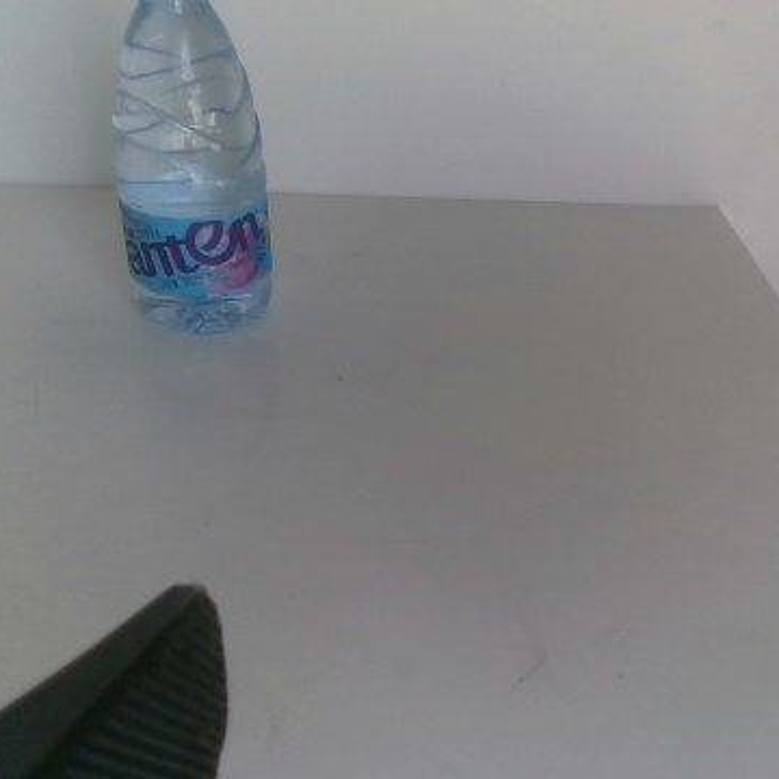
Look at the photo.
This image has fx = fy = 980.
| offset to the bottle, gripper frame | left by 13 cm, then up by 3 cm, then forward by 34 cm |
